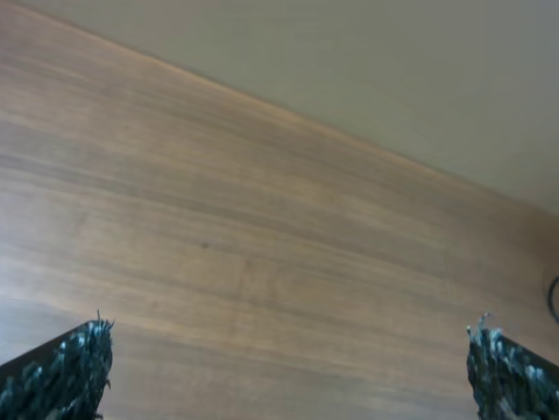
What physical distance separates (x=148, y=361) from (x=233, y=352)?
7.4 centimetres

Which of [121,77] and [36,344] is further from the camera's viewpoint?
[121,77]

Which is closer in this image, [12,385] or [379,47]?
[12,385]

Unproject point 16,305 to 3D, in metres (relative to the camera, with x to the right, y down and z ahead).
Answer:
(-0.210, 0.076, 0.308)

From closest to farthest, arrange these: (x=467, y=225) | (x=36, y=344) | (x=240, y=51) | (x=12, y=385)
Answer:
(x=12, y=385) < (x=36, y=344) < (x=240, y=51) < (x=467, y=225)

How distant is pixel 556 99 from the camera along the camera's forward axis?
0.54 metres

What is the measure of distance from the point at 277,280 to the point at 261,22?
336 millimetres

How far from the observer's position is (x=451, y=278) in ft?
1.69

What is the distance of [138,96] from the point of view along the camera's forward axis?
492mm

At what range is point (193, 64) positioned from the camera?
1.827ft

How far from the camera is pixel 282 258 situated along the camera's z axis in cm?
43.0

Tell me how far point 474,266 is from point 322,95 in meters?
0.34

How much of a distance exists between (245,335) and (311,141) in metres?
0.32

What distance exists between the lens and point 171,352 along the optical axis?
1.082 feet

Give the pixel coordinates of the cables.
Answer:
[553, 306]

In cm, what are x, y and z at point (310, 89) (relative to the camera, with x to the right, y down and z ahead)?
(4.7, -18.2, 56.9)

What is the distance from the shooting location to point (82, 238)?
0.36m

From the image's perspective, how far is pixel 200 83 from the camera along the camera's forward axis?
554mm
